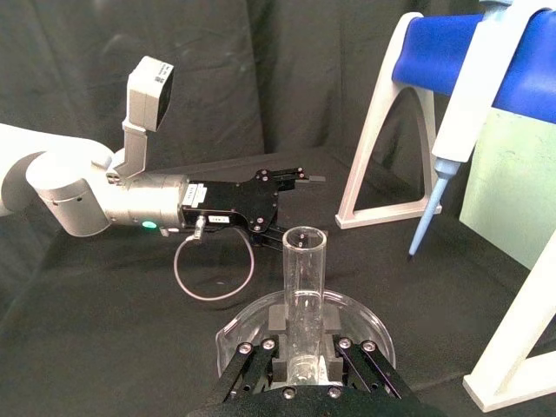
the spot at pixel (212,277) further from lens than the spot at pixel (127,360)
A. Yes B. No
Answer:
A
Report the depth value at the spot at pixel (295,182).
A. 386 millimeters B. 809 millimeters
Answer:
A
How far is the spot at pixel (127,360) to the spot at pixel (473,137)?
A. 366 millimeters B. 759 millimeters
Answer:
A
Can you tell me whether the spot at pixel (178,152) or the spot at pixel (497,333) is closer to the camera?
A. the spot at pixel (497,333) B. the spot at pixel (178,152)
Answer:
A
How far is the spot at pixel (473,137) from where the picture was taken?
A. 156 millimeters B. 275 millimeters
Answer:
B
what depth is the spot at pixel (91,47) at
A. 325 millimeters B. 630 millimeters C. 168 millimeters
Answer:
B
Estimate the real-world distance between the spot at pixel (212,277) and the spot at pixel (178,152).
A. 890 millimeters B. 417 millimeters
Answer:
B
